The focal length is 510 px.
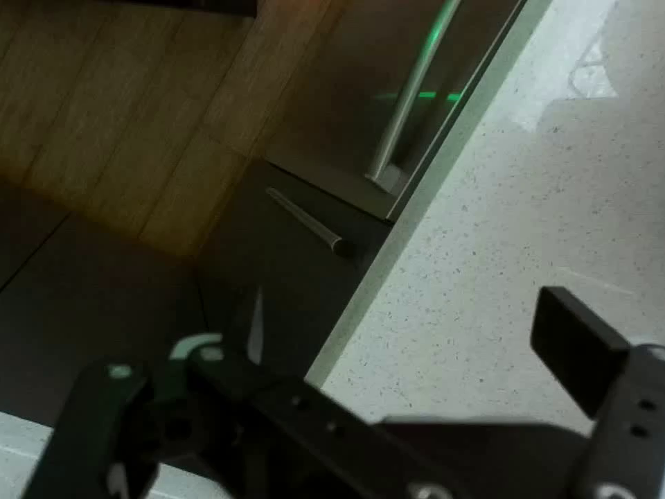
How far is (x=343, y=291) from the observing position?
46.0 cm

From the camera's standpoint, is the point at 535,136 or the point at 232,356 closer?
the point at 232,356

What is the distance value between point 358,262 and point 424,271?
0.060 m

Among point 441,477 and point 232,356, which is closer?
point 441,477

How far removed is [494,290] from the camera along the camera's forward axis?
1.517 feet

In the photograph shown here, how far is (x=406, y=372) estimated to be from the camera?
458 mm

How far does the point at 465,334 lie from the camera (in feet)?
1.529

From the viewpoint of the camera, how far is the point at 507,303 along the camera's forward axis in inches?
18.51

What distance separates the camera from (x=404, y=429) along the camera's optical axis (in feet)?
0.318

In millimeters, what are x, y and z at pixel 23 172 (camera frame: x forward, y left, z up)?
(871, 549, 136)

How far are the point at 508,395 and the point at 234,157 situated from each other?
678 mm

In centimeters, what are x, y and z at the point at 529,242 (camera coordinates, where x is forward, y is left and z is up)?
(46.0, -17.3, 0.6)

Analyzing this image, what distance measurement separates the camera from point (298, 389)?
96mm

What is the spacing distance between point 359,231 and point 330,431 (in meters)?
0.402

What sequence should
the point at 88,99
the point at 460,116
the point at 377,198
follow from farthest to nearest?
1. the point at 88,99
2. the point at 377,198
3. the point at 460,116

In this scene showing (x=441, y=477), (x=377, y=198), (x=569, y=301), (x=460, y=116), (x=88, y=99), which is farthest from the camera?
(x=88, y=99)

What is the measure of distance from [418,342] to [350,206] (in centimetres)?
15.2

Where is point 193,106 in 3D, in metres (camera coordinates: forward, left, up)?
(0.934, 0.259, 0.267)

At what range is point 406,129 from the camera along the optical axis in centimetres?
48.1

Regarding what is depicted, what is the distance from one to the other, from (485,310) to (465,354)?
1.74 inches

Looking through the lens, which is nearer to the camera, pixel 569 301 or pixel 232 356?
pixel 232 356

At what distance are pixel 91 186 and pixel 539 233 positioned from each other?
778 mm

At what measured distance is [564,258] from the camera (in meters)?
0.476
